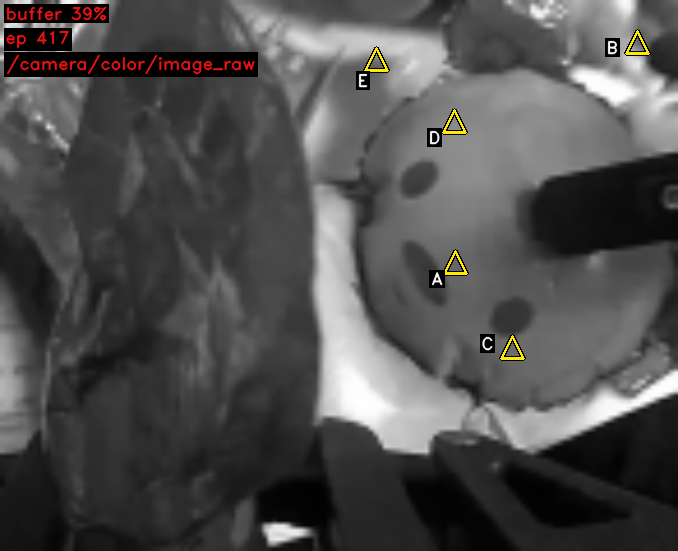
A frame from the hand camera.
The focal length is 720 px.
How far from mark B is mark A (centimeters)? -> 23.0 cm.
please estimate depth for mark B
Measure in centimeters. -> 34.1 cm.
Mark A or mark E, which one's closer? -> Mark A.
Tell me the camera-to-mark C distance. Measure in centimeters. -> 18.6 cm.
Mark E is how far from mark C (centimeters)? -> 13.2 cm.
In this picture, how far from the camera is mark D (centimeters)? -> 19.6 cm.
